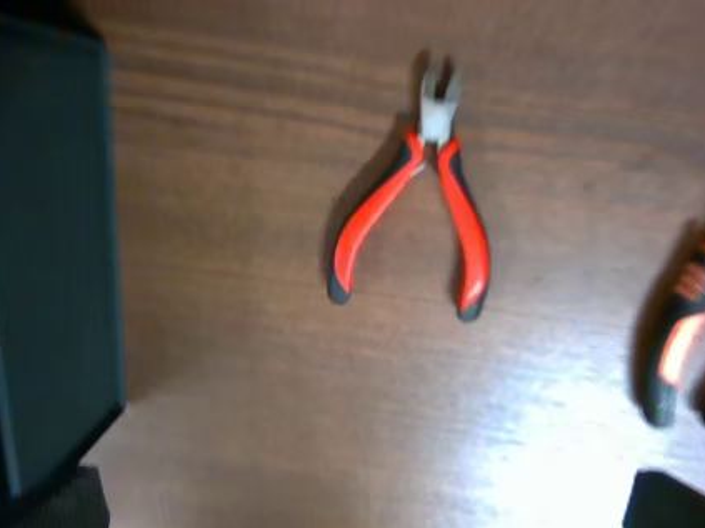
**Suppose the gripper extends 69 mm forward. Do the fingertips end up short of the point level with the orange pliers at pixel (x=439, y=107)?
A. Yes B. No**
A

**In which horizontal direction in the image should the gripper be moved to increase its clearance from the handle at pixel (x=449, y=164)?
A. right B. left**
B

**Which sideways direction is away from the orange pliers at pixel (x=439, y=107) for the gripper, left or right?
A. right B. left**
B

